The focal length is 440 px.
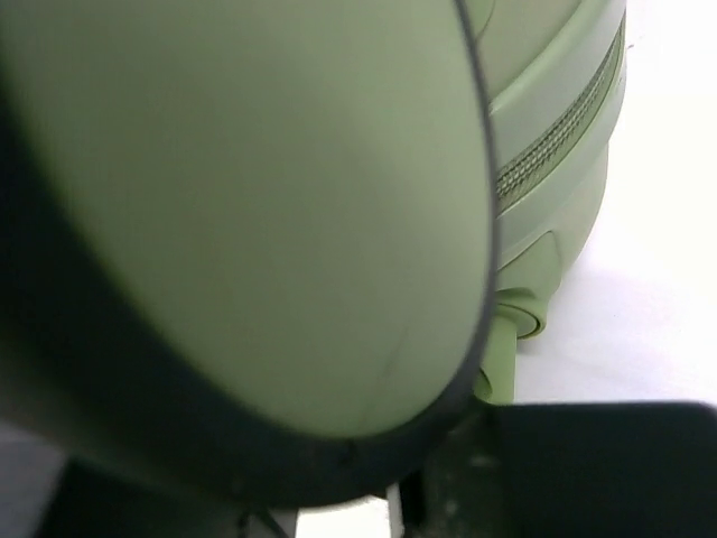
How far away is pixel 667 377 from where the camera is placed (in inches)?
6.51

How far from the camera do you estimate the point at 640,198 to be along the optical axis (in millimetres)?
202

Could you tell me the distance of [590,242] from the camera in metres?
0.202

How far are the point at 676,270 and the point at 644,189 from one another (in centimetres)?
4.4

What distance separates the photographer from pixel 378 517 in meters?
0.186

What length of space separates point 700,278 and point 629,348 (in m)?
0.041

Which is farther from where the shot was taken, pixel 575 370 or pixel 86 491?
pixel 575 370

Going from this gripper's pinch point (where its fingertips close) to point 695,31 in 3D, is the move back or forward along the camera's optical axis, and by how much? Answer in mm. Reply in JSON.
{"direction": "forward", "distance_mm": 85}

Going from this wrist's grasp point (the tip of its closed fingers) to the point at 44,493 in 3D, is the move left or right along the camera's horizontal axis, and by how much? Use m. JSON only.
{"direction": "left", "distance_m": 0.018}

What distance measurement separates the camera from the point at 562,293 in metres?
0.196

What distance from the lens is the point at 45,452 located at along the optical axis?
0.106 feet

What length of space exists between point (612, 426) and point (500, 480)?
1.2 centimetres

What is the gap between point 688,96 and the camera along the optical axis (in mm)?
218

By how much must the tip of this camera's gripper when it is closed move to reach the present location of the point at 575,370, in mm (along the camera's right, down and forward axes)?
(93, 21, 31)

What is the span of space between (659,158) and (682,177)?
0.050 ft

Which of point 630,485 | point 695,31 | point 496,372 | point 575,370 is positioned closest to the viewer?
point 630,485

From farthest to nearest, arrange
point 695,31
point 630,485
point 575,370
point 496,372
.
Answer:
point 695,31, point 575,370, point 496,372, point 630,485

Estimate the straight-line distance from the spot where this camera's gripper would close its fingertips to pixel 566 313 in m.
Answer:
0.104

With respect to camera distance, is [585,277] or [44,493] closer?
[44,493]

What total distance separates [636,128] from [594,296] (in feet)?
0.317

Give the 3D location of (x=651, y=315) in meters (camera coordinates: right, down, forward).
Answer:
(0.118, 0.018, 0.177)

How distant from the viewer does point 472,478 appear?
0.047 m

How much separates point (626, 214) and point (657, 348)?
0.064m

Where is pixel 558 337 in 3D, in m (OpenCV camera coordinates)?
(0.085, 0.028, 0.189)

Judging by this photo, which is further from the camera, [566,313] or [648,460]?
[566,313]

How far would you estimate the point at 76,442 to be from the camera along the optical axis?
0.035 meters

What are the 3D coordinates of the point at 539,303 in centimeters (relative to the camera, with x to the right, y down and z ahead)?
(5.6, 1.0, 13.8)
